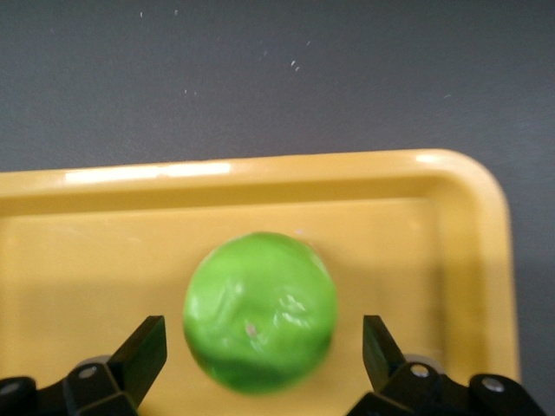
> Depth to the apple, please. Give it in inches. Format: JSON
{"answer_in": 5.5}
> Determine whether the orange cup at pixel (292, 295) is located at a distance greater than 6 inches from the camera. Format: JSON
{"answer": null}
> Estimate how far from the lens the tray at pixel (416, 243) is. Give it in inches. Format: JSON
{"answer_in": 8.0}
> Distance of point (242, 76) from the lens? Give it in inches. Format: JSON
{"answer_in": 8.4}
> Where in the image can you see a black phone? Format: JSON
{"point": null}
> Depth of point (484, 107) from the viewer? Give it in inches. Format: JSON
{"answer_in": 8.1}
